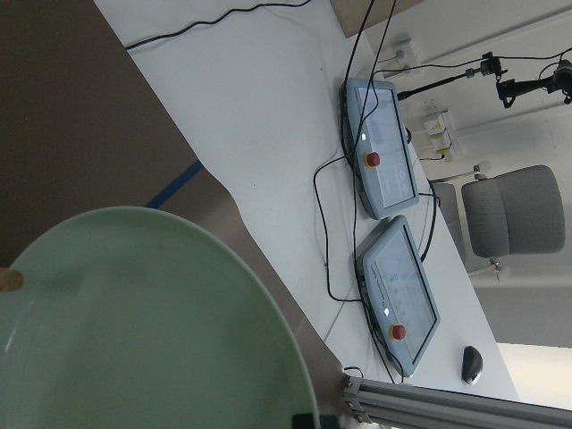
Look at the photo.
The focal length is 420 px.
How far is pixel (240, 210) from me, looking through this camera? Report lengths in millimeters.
approximately 618 millimeters
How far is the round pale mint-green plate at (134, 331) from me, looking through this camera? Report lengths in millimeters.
approximately 202 millimeters
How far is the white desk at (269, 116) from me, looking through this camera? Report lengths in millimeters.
approximately 689 millimeters
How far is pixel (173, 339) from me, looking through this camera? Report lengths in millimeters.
approximately 199 millimeters
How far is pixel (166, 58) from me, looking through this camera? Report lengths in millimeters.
approximately 551 millimeters
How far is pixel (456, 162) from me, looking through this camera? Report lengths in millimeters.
approximately 2391 millimeters
